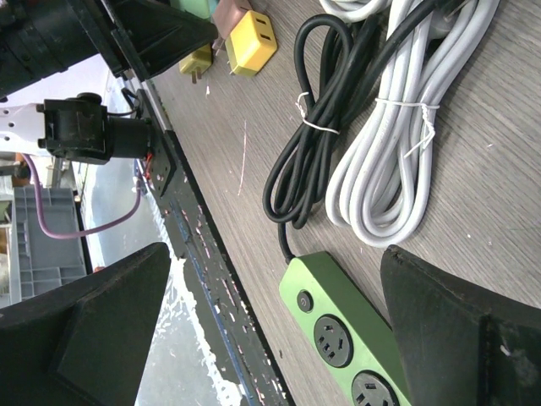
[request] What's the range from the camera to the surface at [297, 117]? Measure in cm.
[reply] about 31.8 centimetres
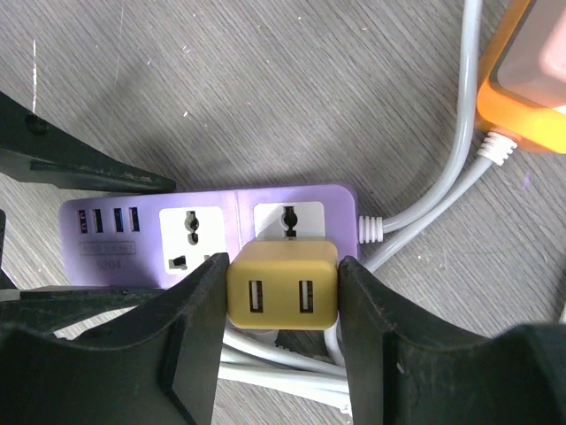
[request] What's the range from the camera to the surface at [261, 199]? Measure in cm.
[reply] about 18.0 centimetres
